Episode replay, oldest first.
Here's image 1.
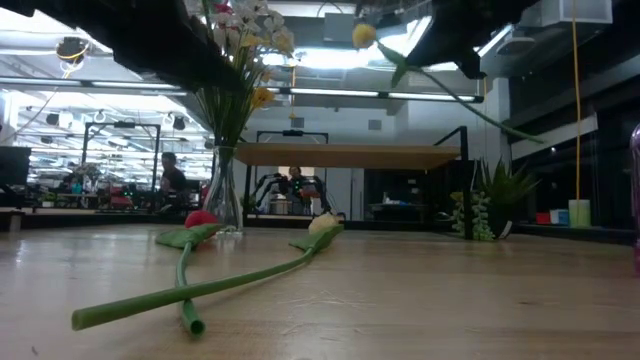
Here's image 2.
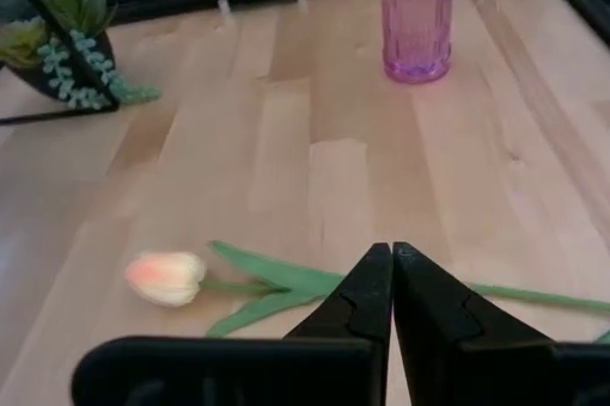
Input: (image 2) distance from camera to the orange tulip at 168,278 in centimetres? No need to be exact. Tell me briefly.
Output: Roughly 24cm from the viewpoint.
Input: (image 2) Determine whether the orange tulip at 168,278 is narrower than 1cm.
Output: no
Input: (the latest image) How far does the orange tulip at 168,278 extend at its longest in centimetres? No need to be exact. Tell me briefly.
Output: Best guess, 5cm.
